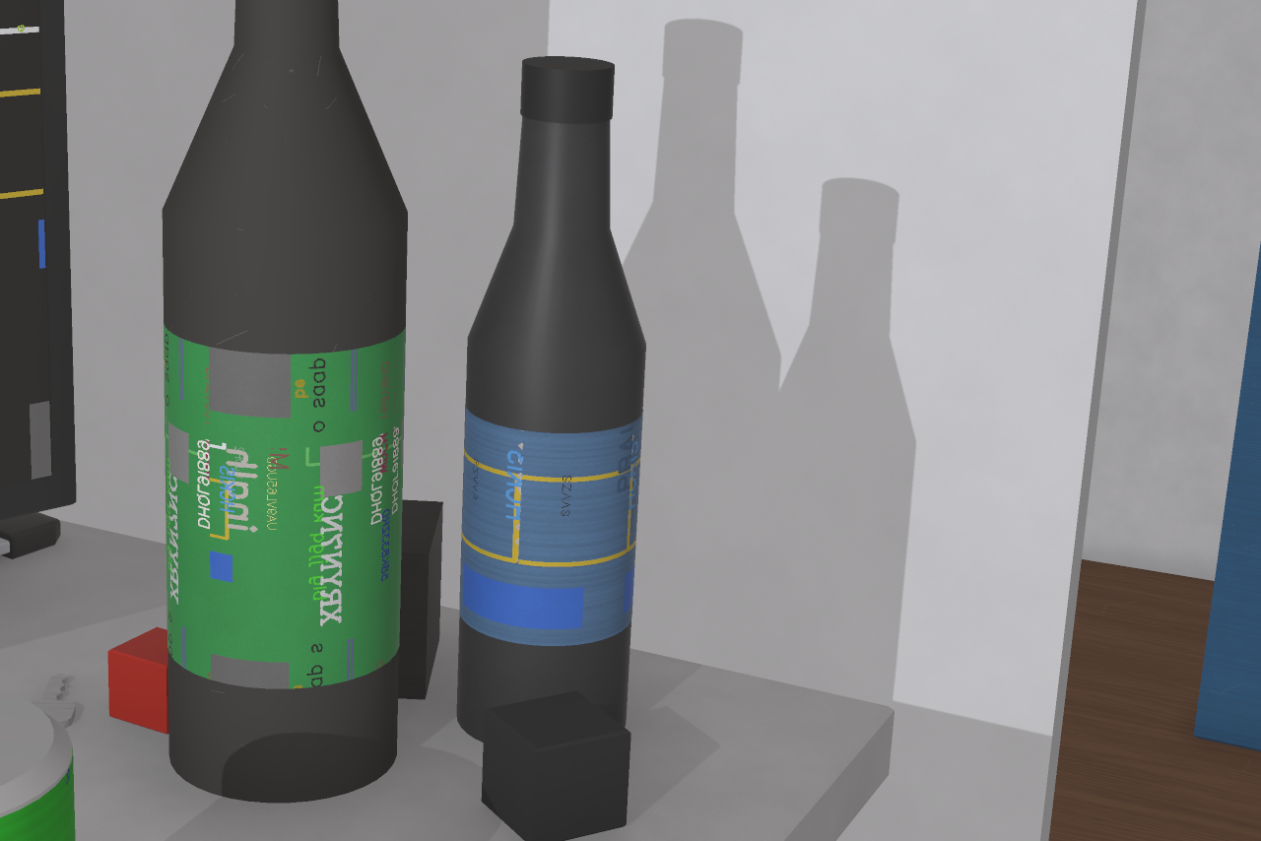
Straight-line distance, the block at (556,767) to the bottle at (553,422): 112 millimeters.
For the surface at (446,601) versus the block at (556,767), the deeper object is the surface at (446,601).
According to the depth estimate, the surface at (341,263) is 675 millimeters from the camera.
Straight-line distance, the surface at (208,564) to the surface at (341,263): 106 millimeters.
